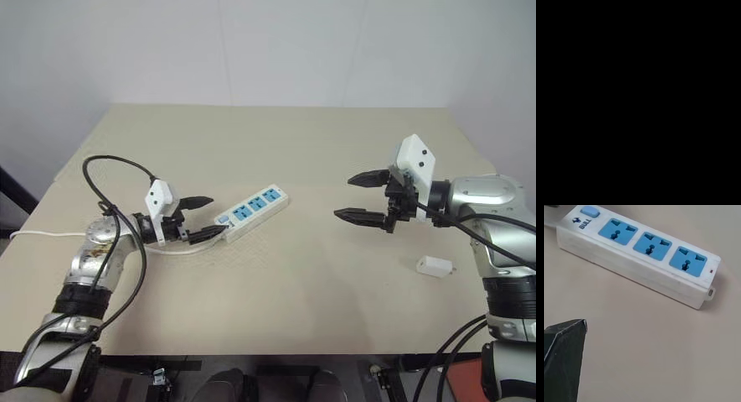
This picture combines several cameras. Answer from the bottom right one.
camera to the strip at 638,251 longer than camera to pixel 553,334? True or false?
true

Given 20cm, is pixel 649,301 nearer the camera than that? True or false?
false

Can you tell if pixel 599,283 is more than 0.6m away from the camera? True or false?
false

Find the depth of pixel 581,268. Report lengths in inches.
12.7

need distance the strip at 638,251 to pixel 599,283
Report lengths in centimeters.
5.5

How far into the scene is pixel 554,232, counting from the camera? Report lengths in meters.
0.350

